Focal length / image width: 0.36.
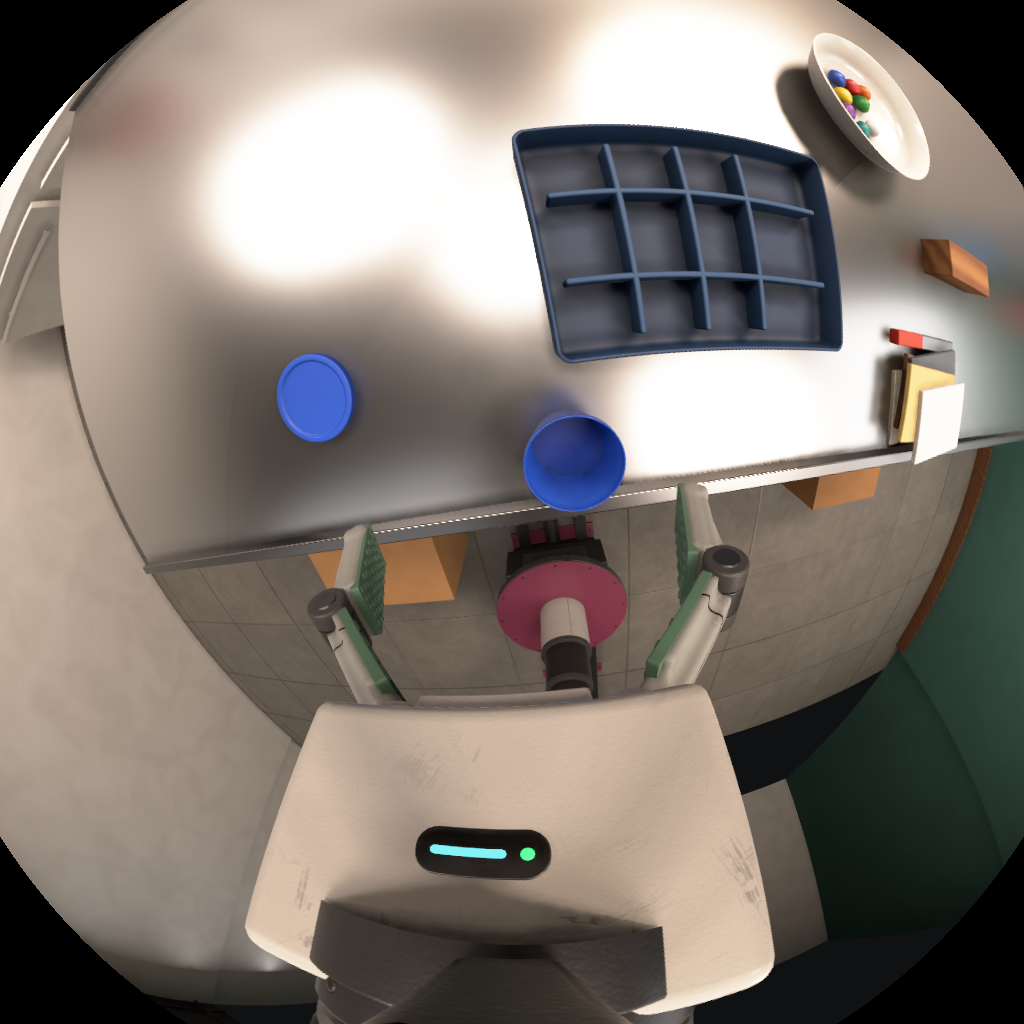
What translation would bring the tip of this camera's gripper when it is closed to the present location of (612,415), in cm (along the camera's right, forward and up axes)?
(7.7, 12.5, 8.6)

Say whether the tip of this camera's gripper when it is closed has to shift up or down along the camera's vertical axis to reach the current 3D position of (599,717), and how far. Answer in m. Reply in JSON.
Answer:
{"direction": "down", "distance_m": 0.027}

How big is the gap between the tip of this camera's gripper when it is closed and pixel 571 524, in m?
1.240

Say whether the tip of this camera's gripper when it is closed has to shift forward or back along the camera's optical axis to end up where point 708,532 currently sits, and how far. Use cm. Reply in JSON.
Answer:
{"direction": "back", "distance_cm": 4.7}

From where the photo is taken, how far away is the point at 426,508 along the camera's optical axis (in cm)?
33.3

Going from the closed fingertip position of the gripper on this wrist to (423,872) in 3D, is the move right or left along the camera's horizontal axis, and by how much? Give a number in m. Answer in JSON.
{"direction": "left", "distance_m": 0.017}

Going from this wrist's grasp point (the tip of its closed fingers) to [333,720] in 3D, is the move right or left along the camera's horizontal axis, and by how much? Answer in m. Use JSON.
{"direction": "left", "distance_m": 0.039}

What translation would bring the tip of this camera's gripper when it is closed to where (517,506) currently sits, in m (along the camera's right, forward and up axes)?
(0.000, 0.157, 0.012)

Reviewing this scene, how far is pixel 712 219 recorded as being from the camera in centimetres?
19.2

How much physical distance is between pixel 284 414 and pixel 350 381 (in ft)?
0.248

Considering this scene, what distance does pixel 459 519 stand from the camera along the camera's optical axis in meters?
0.317

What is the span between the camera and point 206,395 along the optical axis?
0.275m

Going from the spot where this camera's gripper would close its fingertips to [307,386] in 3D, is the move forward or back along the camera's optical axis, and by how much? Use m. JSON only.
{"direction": "forward", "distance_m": 0.111}

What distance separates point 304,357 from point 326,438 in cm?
7.5

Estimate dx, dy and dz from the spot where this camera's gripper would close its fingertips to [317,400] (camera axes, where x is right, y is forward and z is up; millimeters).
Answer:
(-173, 117, 103)

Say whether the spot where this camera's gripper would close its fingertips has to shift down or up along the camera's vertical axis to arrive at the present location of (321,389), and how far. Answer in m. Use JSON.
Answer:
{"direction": "up", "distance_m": 0.111}

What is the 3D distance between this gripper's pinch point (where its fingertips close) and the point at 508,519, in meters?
0.156

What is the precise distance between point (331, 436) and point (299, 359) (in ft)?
0.246

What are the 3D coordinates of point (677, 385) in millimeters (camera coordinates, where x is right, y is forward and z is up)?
(136, 267, 104)

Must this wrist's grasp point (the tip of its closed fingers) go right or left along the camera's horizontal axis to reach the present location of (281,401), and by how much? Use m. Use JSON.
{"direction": "left", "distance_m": 0.212}
